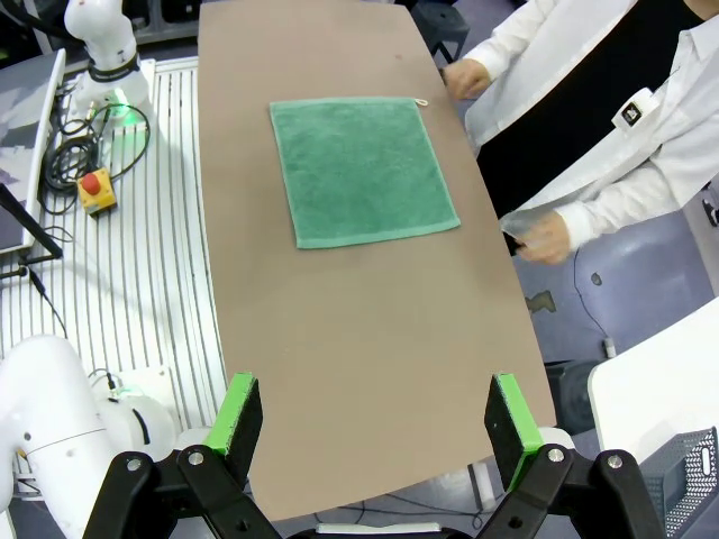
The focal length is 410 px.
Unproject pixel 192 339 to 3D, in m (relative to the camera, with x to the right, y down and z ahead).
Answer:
(-0.333, 0.119, 0.752)

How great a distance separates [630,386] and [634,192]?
0.494 meters

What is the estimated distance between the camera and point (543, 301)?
1.896 meters

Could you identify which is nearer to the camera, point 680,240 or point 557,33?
point 557,33

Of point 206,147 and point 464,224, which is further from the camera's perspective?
point 464,224

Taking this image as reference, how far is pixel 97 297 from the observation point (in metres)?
0.717

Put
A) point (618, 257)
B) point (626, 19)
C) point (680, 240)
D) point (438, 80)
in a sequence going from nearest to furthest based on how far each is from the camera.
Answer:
point (626, 19) → point (438, 80) → point (618, 257) → point (680, 240)

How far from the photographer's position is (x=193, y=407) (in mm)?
712

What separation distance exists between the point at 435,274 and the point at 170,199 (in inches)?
23.33

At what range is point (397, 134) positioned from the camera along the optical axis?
847mm

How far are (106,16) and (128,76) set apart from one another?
0.203 meters

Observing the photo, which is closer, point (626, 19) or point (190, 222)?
point (626, 19)

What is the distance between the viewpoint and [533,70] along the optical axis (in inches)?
28.67

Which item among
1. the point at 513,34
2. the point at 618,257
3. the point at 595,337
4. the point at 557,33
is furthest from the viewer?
the point at 618,257

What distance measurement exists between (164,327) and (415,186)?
0.582 m

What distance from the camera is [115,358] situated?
691mm

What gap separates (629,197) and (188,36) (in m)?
2.188

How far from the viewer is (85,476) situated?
0.973 feet

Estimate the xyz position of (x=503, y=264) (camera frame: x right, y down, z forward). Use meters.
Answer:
(0.300, -0.031, 0.818)

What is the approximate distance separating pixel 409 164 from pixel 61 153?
833mm

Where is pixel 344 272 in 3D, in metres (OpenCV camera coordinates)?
(-0.030, -0.013, 0.721)

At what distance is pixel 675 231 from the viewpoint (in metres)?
2.472

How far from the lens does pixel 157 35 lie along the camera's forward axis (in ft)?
5.469
